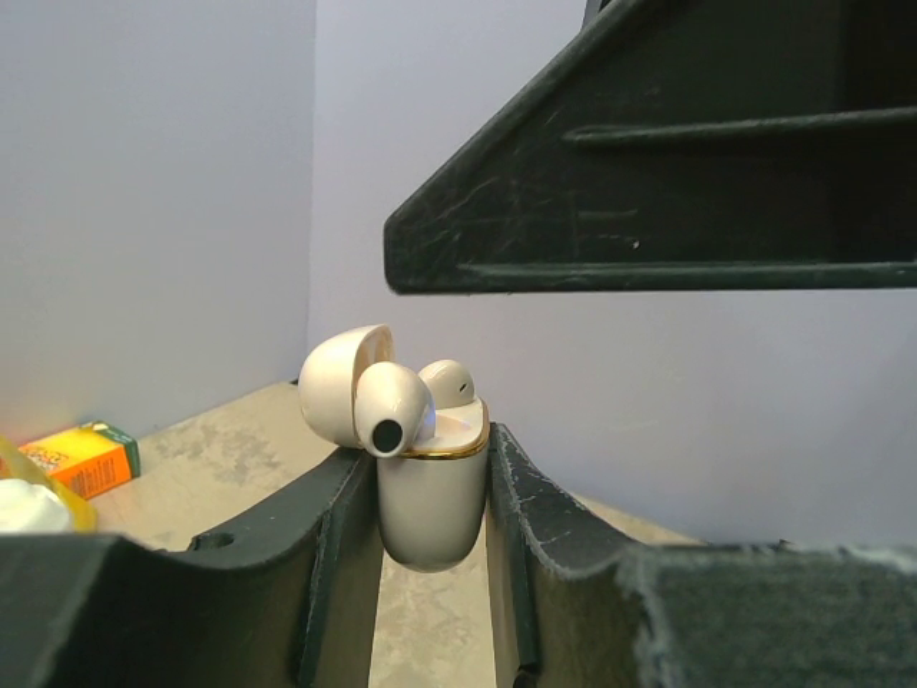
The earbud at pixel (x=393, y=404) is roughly 0.016 m across.
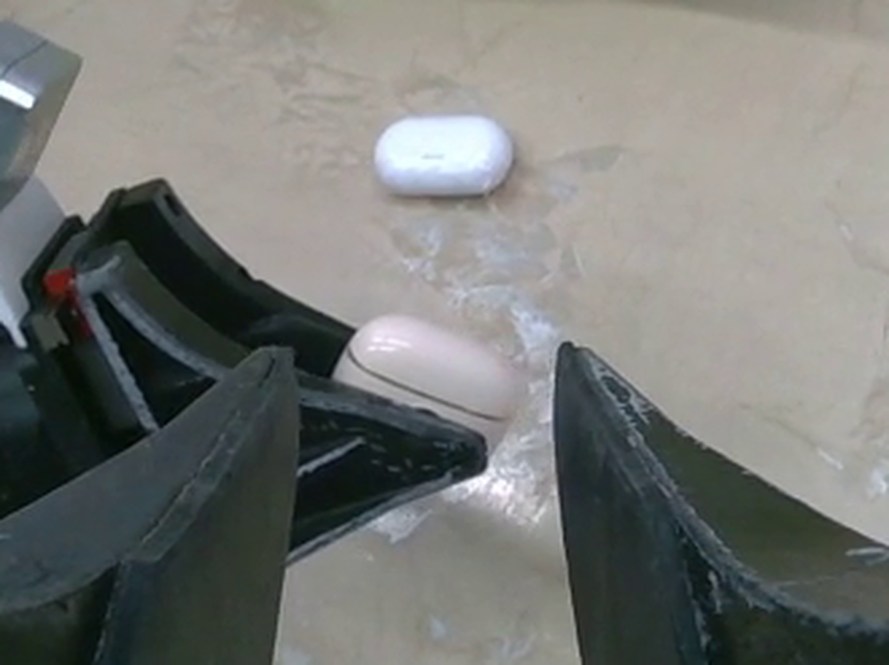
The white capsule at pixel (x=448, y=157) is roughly 0.037 m across.
